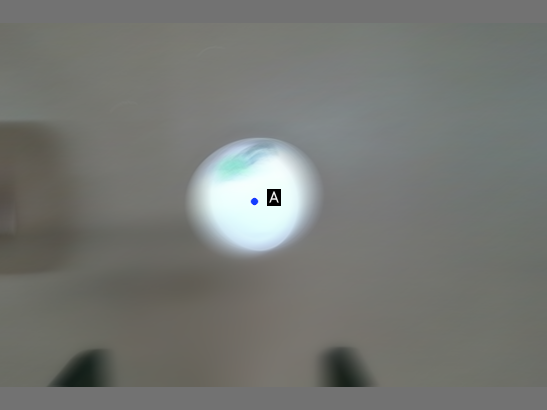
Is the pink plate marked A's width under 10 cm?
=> Nope
